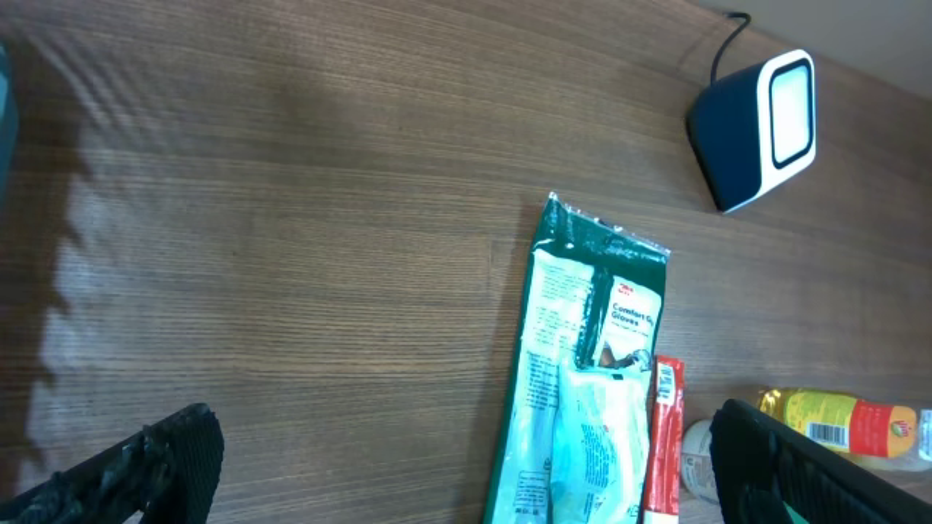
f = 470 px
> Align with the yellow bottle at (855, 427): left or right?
Right, that's it.
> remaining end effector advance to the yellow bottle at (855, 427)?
Something like 20.8 centimeters.
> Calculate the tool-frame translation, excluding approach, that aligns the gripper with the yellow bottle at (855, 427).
Move the gripper 31.1 centimeters right and 21.0 centimeters down.
